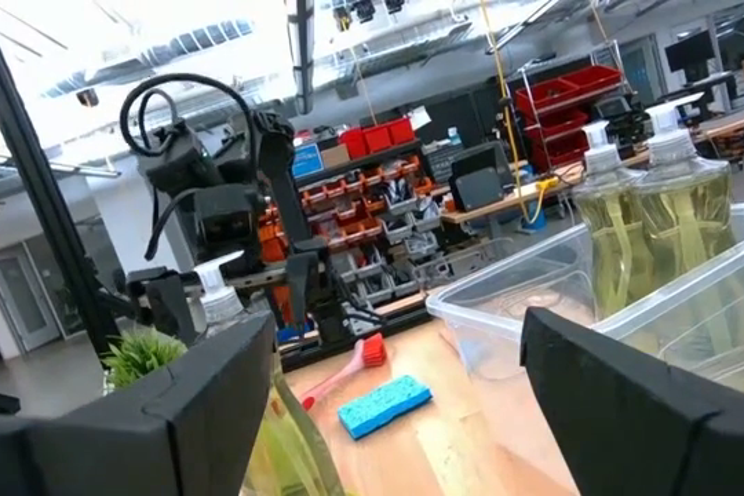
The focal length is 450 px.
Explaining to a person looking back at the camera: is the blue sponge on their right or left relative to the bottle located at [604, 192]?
right
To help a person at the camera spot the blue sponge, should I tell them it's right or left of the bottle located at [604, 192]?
left
